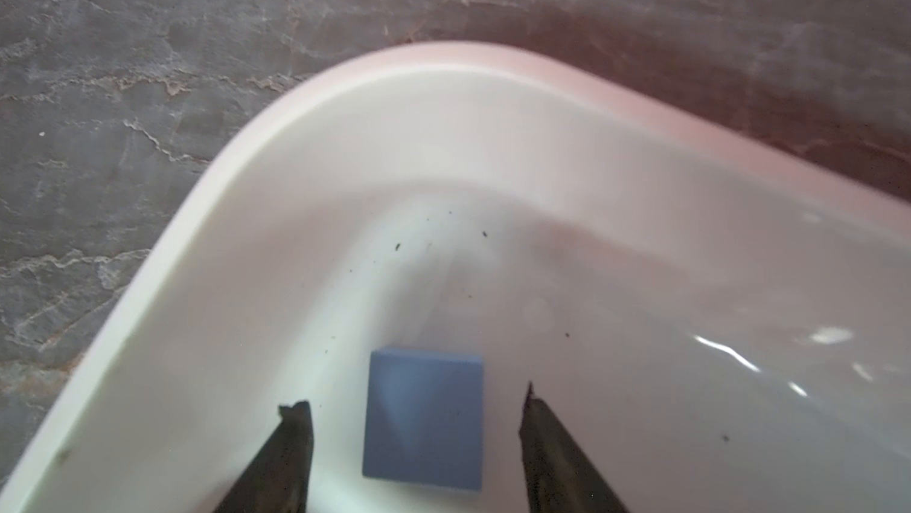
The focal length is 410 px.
Aligning the TCP with the white tray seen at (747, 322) requires a shift to the right.
Straight-line range from the fingertips to the blue block: 0.01 metres.
Aligning the fingers with the white tray, as seen in the wrist camera, takes a vertical move of 0.02 metres up.
